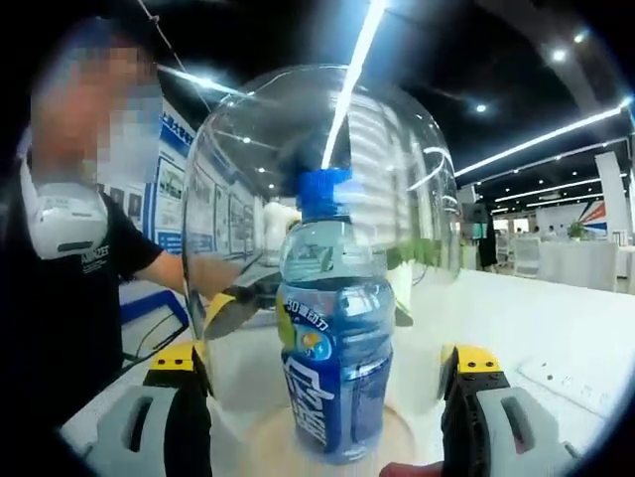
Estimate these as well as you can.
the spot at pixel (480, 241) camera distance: 2.95 m.
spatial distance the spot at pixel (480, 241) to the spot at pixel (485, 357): 3.92 m.
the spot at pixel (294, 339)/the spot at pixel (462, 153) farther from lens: The spot at pixel (462, 153).
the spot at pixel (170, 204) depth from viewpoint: 1.77 m.
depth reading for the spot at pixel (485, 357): 0.06 m.
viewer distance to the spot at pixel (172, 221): 1.82 m.
